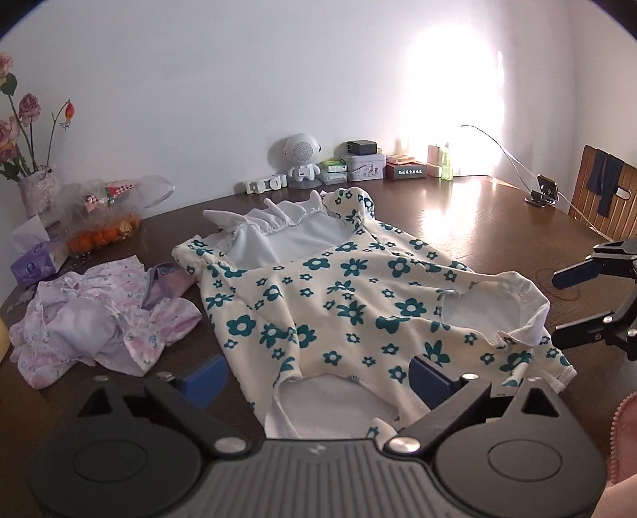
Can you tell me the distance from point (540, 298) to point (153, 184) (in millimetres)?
703

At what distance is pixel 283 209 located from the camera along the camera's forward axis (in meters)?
0.549

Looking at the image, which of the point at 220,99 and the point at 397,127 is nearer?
the point at 220,99

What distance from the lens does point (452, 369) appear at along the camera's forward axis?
222mm

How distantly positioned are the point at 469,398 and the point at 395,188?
2.084 ft

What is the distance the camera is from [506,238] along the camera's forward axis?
42.6cm

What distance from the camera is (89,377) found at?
0.234 metres

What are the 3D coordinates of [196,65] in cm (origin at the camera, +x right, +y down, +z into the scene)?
(-28.1, -46.3, 54.0)

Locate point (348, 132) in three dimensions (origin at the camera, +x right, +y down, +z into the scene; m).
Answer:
(0.079, -0.336, 0.728)

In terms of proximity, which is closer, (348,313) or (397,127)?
(348,313)

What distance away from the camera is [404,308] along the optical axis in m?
0.300

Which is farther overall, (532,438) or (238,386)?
(238,386)

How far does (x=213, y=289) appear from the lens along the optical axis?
340mm

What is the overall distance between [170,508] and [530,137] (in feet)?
4.150

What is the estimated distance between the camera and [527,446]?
0.142 feet

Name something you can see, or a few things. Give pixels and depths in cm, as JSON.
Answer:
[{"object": "dress", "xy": [339, 307], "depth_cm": 29.5}, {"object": "pink garment", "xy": [104, 315], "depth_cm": 26.5}, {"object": "table", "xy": [470, 235], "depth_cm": 43.9}]

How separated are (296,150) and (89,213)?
474mm

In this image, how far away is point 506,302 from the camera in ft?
0.916
